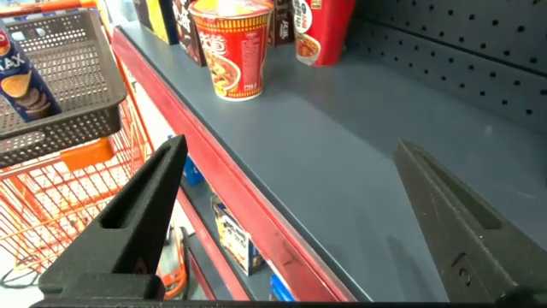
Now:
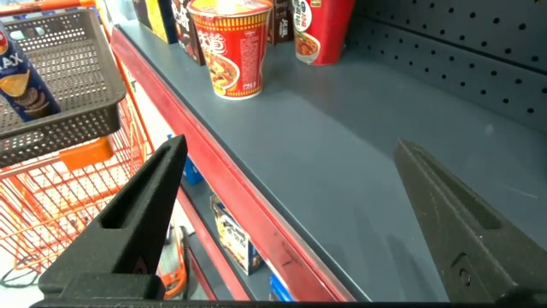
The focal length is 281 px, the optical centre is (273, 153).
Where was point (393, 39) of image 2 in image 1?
[393, 41]
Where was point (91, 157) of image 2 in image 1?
[91, 158]
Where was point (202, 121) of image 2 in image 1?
[204, 122]
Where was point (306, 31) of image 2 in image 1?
[306, 32]
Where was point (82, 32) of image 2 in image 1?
[83, 32]
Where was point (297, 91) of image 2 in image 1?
[297, 92]
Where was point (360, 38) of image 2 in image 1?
[360, 40]
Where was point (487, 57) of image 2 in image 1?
[486, 59]
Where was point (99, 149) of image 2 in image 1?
[100, 149]
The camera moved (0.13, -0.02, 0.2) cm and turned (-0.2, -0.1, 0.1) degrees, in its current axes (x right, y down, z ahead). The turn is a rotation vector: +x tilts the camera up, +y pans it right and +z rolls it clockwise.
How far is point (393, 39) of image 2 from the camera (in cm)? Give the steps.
Same point in image 1: (393, 41)
Lens distortion: small
With the camera's turn undone = (393, 41) rotated by (0.2, 0.1, -0.1) degrees = (394, 40)
Disparity in x = 394 - 393 = 1 px, too small to triangulate
Depth: about 42.2 cm
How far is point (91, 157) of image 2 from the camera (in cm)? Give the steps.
Same point in image 1: (91, 158)
Lens distortion: small
With the camera's turn undone = (91, 158) rotated by (0.2, 0.1, -0.1) degrees = (92, 157)
Disparity in x = 92 - 91 = 1 px, too small to triangulate
Depth: about 51.7 cm
